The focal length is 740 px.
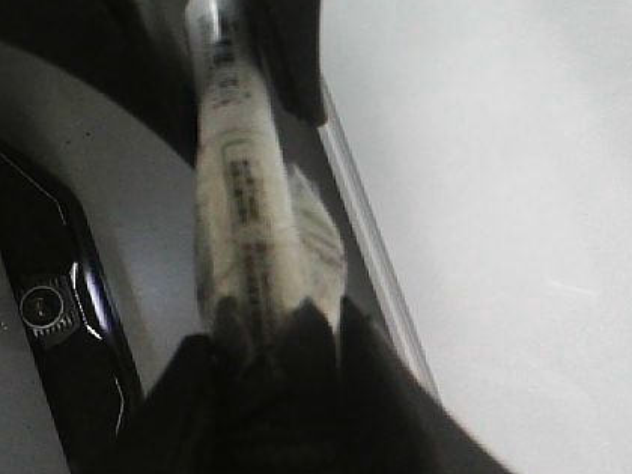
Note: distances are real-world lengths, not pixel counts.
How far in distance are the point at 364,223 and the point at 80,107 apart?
30.74 inches

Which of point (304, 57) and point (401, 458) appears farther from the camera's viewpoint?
point (304, 57)

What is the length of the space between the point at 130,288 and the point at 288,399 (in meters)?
0.980

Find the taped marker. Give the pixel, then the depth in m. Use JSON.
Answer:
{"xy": [238, 172], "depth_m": 0.130}

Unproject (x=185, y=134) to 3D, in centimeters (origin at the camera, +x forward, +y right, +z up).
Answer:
(14.9, -2.7, 2.1)

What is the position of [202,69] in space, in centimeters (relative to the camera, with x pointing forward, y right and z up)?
(14.3, -2.2, 3.3)

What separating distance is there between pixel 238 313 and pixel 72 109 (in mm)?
1034

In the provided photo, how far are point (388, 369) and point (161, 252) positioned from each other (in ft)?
3.250

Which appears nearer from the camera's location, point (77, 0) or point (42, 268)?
point (77, 0)

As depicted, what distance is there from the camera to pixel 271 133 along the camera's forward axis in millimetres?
136

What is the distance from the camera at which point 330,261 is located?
5.39 inches

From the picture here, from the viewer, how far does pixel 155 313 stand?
1047 millimetres

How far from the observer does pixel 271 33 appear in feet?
0.447

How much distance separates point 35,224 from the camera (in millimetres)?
922

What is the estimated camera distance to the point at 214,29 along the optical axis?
146mm

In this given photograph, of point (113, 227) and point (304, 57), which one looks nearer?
point (304, 57)

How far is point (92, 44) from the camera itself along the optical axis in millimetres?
121

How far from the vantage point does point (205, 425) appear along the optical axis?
0.299ft
